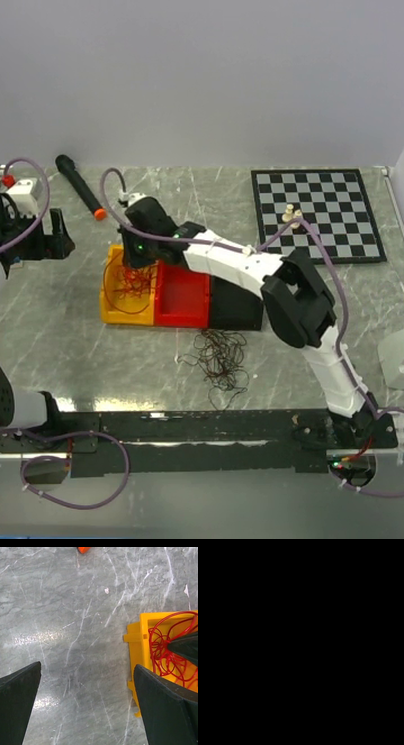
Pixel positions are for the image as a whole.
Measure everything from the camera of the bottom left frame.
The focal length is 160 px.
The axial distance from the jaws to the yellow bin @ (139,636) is 9.4 cm.
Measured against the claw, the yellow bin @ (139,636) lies right.
